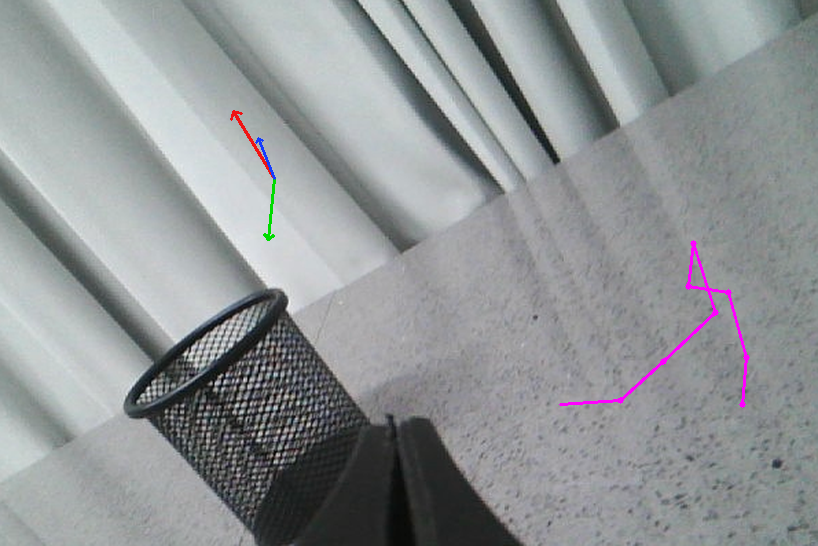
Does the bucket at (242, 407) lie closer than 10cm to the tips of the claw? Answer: no
